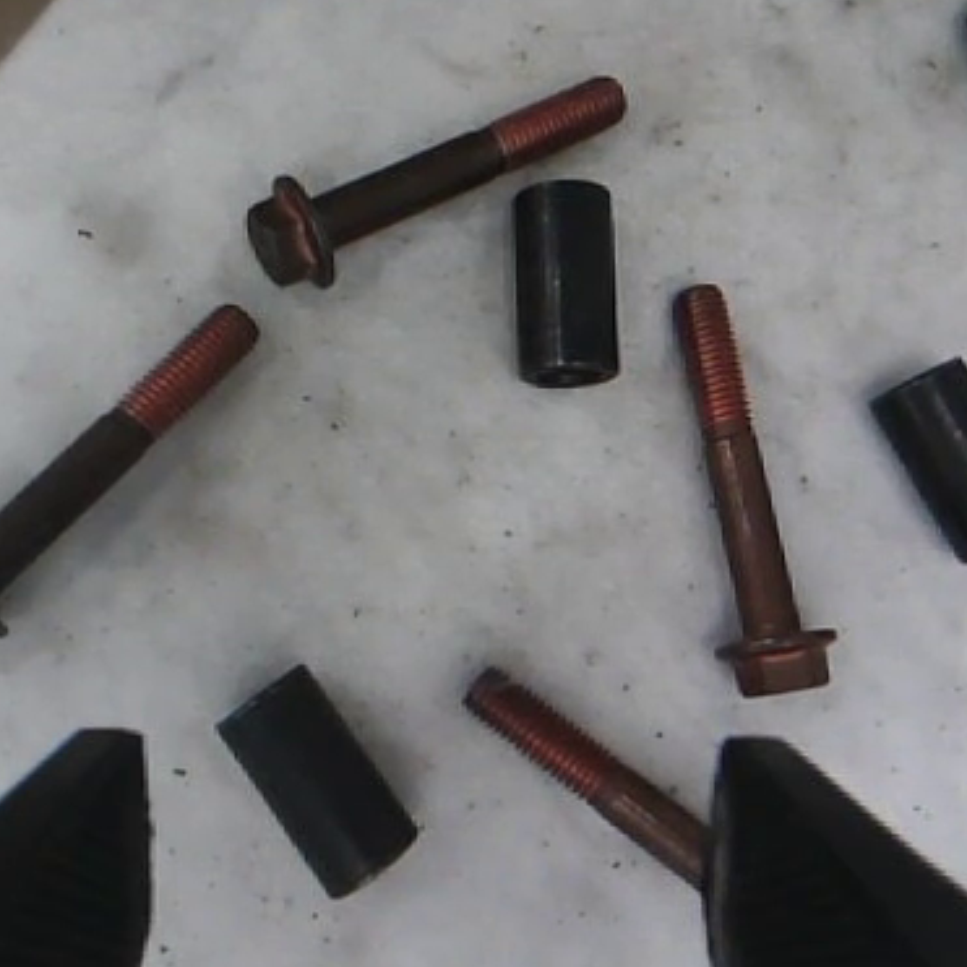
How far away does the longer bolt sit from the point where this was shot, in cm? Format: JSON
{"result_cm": 21.0}
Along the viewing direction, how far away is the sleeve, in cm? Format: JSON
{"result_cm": 20.1}
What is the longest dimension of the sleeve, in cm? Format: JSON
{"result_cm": 3.4}
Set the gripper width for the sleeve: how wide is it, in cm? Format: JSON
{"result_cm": 1.7}
